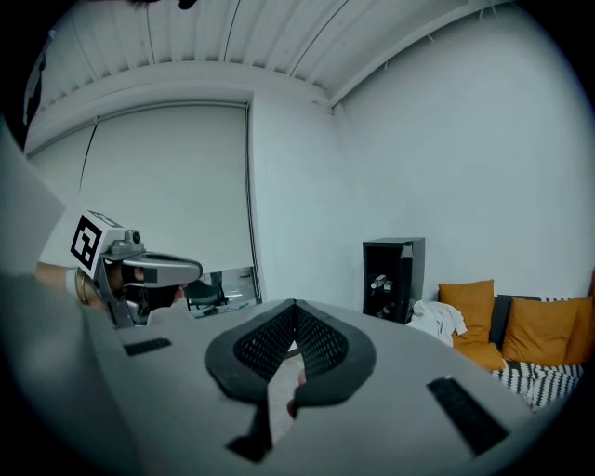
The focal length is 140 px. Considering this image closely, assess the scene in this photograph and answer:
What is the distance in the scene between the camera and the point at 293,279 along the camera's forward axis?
113.4 centimetres

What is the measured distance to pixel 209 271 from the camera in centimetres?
103.7

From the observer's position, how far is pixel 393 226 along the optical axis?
1118 mm

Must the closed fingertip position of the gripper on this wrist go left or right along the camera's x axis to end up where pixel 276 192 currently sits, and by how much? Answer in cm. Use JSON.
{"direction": "left", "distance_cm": 16.6}

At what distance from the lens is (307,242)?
121.5 cm

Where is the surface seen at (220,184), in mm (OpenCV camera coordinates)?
(-679, -430, 1112)

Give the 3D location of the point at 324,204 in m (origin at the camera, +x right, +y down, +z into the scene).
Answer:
(0.259, -0.273, 1.325)

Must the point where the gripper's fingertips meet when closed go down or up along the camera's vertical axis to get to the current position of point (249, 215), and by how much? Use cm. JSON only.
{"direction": "up", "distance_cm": 21.5}

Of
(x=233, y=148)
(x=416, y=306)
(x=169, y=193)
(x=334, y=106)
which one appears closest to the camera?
(x=416, y=306)

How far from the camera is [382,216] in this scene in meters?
1.21

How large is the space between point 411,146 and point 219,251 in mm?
1838

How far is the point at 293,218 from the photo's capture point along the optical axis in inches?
45.82

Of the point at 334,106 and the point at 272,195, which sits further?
the point at 334,106

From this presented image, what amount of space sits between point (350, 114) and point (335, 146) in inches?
18.61

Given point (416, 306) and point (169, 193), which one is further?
point (169, 193)

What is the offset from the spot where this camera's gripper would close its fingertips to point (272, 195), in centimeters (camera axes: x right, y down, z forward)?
(-19.3, -35.3, 98.0)

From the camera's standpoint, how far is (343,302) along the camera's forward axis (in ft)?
4.55

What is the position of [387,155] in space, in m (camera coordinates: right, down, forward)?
(0.826, -0.720, 1.078)

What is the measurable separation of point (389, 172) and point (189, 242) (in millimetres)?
1832

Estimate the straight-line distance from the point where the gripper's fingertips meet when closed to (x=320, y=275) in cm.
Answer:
122.4

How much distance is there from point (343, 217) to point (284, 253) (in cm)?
74.4

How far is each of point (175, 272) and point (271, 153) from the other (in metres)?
1.20

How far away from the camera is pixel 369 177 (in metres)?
1.28

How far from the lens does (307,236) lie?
1217mm

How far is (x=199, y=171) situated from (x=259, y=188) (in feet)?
1.97

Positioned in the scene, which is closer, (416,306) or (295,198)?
(416,306)

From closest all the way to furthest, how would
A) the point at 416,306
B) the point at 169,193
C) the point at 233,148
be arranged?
the point at 416,306 → the point at 169,193 → the point at 233,148
